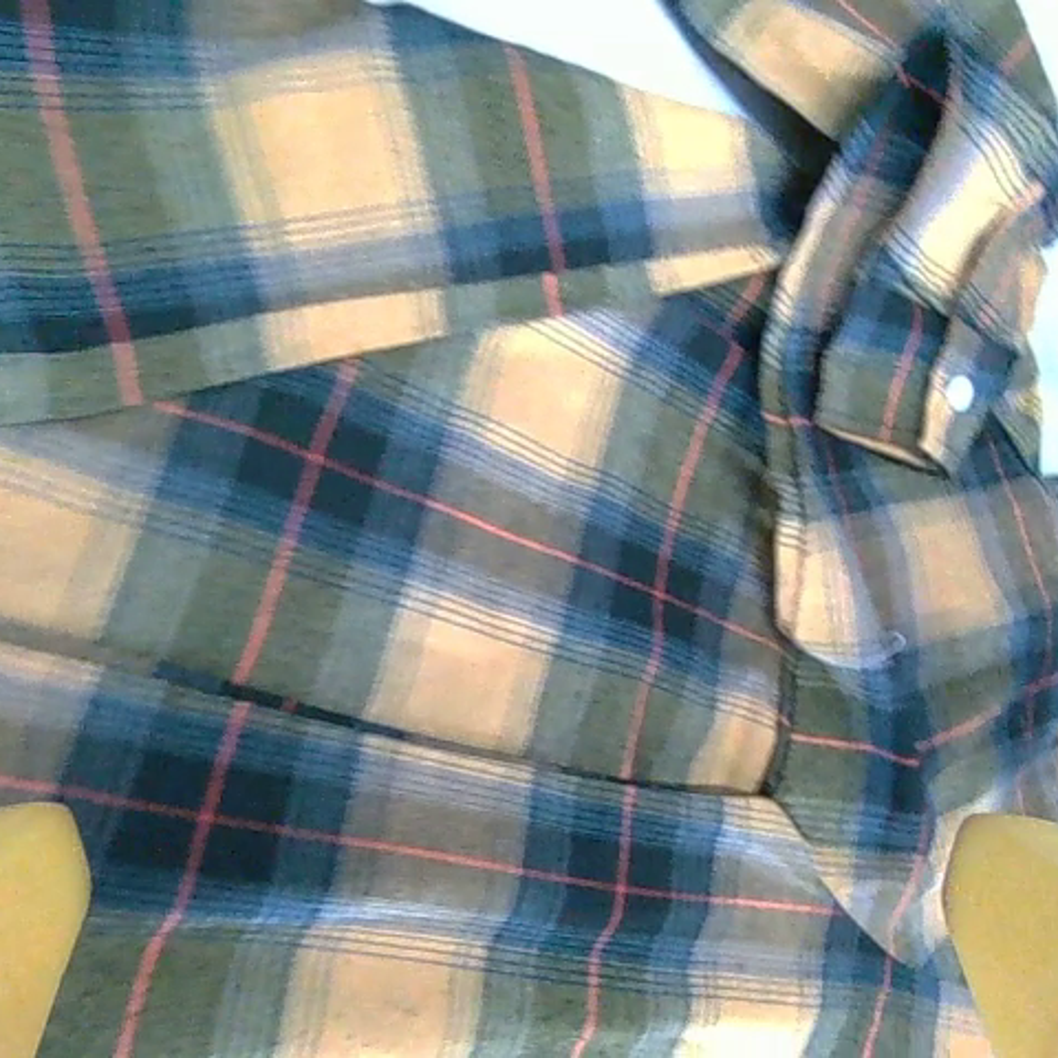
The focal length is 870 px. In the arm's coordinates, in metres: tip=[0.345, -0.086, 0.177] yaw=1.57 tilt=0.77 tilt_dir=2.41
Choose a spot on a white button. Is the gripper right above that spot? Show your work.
White button: at (959, 386)
Going straight down, the gripper lands at: (187, 709)
Offset right in the picture ≈ 0.282 m
Offset up in the picture ≈ 0.118 m
Picture right, in the arm's axes = (cos(yaw), sin(yaw)) = (cos(1.57), sin(1.57)) = (0.001, 1.000)
Picture up, in the arm's axes = (-sin(yaw), cos(yaw)) = (-1.000, 0.001)
Move = offset right * picture right + offset up * picture up = 0.282 * (0.001, 1.000) + 0.118 * (-1.000, 0.001) = (-0.118, 0.282) m
Goal = tip + move = (0.345, -0.086) + (-0.118, 0.282) = (0.227, 0.196) m
Length of the move = sqrt((-0.118)^2 + 0.282^2) = 0.306 m
Lined up (within 0.02 m)? 0.306 >= 0.02, so no
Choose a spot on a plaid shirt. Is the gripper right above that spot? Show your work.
Plaid shirt: at (426, 472)
Going straight down, the gripper lands at: (187, 709)
Offset right in the picture ≈ 0.068 m
Offset up in the picture ≈ 0.068 m
Picture right, in the arm's axes = (cos(yaw), sin(yaw)) = (cos(1.57), sin(1.57)) = (0.001, 1.000)
Picture up, in the arm's axes = (-sin(yaw), cos(yaw)) = (-1.000, 0.001)
Move = offset right * picture right + offset up * picture up = 0.068 * (0.001, 1.000) + 0.068 * (-1.000, 0.001) = (-0.068, 0.068) m
Goal = tip + move = (0.345, -0.086) + (-0.068, 0.068) = (0.277, -0.018) m
Length of the move = sqrt((-0.068)^2 + 0.068^2) = 0.096 m
Lined up (within 0.02 m)? 0.096 >= 0.02, so no
